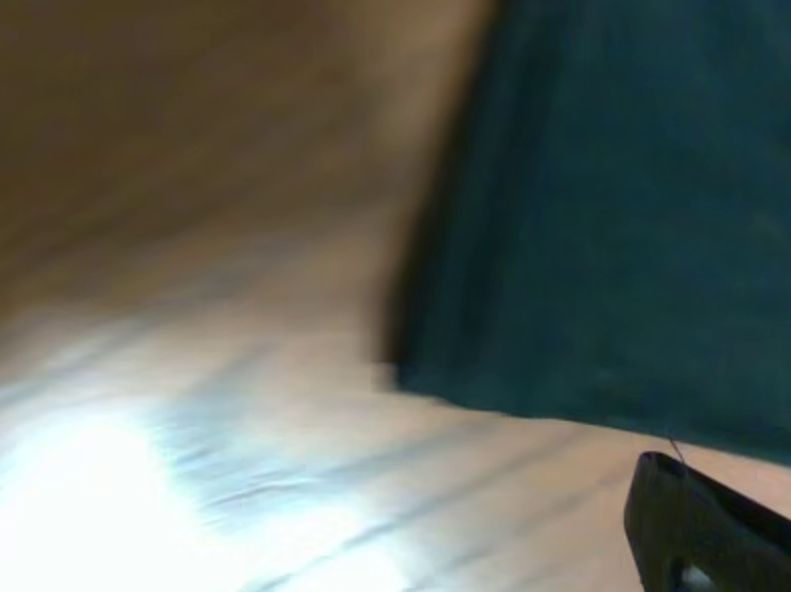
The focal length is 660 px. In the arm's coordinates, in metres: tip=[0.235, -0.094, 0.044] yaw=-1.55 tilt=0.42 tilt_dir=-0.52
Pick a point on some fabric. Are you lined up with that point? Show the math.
Fabric: at (679, 280)
Where the gripper would land: (245, 404)
Gap right in the image ≈ 0.115 m
Gap up in the image ≈ 0.028 m
Image right, in the arm's axes = (cos(yaw), sin(yaw)) = (cos(-1.55), sin(-1.55)) = (0.021, -1.000)
Image up, in the arm's axes = (-sin(yaw), cos(yaw)) = (1.000, 0.021)
Move = gap right × image right + gap up × image up = 0.115 × (0.021, -1.000) + 0.028 × (1.000, 0.021) = (0.030, -0.114) m
Target = tip + move = (0.235, -0.094) + (0.030, -0.114) = (0.265, -0.208) m
Distance to move = √(0.030² + (-0.114)²) = 0.118 m
Lined up (within 0.02 m)? 0.118 ≥ 0.02, so no
